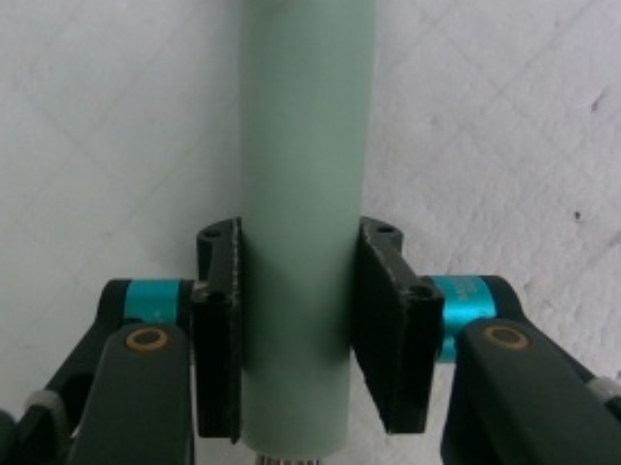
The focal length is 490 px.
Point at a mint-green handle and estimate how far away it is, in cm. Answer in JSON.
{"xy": [308, 19], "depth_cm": 7.6}
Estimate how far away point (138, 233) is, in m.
0.11
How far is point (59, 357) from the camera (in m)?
0.12
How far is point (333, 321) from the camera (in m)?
0.08
